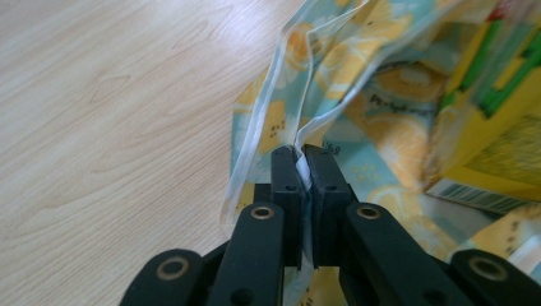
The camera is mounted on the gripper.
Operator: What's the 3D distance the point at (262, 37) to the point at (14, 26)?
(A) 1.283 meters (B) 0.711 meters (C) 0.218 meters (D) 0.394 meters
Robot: C
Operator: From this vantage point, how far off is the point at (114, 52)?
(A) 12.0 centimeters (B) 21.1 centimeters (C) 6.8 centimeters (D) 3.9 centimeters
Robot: B
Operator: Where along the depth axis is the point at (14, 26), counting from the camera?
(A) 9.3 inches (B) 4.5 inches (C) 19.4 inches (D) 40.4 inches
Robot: A
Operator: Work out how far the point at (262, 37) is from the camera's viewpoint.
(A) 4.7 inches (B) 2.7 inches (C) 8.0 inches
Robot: C
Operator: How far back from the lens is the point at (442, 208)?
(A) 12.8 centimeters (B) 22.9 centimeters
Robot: A
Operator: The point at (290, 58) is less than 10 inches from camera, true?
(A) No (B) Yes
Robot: B
